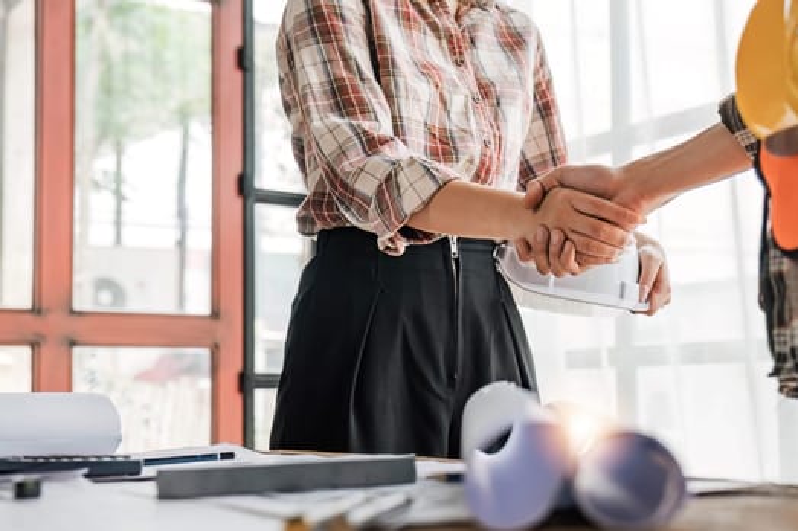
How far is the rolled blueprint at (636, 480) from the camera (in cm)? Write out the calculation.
Endpoints: (572, 480), (685, 480)
Actual span ≈ 4.6 cm
Span in the image = 685 - 572 = 113 px
Focal length ≈ 1000 px
Distance = focal length * actual span / span in the image = 1000 * 4.6 / 113 = 40.7 cm
